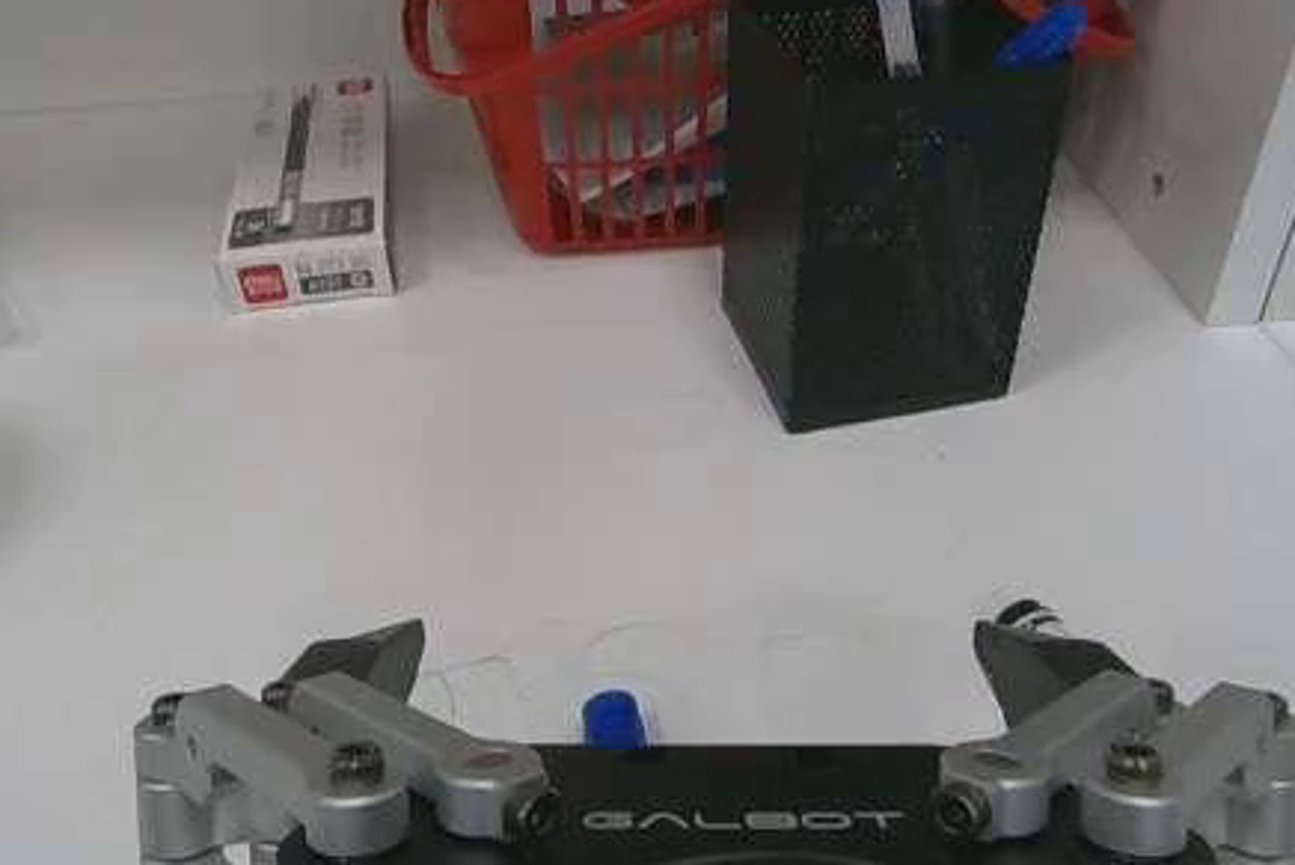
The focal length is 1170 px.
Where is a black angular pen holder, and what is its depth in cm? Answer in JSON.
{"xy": [886, 197], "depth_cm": 30.3}
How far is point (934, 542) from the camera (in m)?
0.311
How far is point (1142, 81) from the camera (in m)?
0.406
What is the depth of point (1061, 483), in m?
0.326
